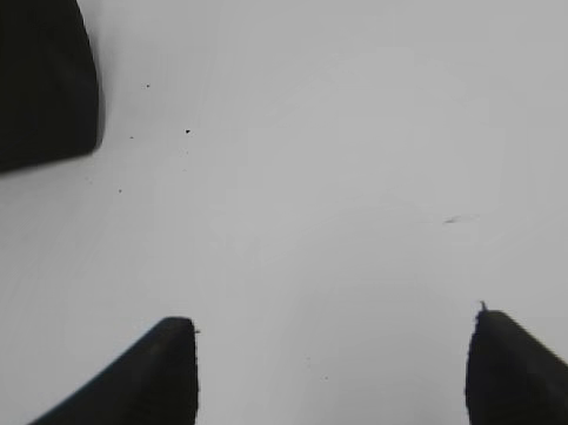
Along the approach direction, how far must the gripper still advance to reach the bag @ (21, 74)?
It's 0.289 metres.
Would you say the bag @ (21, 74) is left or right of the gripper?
Pretty sure it's left.
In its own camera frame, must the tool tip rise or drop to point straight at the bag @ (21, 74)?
Up, in its own frame.
